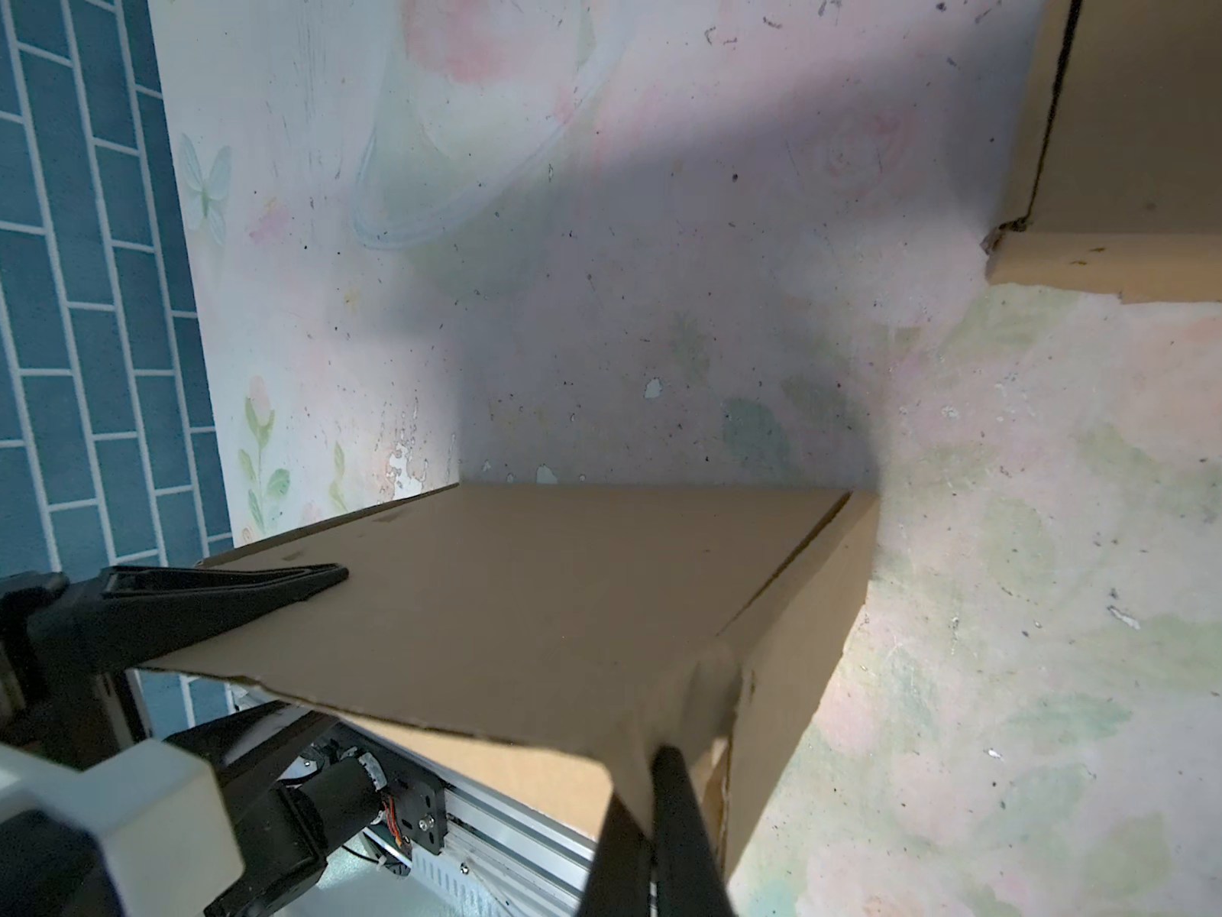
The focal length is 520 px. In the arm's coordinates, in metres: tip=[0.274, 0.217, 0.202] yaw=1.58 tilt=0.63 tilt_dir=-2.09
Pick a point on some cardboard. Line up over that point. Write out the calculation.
Cardboard: at (1186, 189)
Spot straight below the gripper: (679, 731)
Gap right in the picture ≈ 0.092 m
Gap up in the picture ≈ 0.117 m
Picture right, in the arm's axes = (cos(yaw), sin(yaw)) = (cos(1.58), sin(1.58)) = (-0.009, 1.000)
Picture up, in the arm's axes = (-sin(yaw), cos(yaw)) = (-1.000, -0.009)
Move = gap right · picture right + gap up · picture up = 0.092 · (-0.009, 1.000) + 0.117 · (-1.000, -0.009) = (-0.118, 0.091) m
Target = tip + move = (0.274, 0.217) + (-0.118, 0.091) = (0.156, 0.308) m
Length of the move = √((-0.118)² + 0.091²) = 0.149 m
Lined up before the move (within 0.02 m)? 0.149 ≥ 0.02, so no
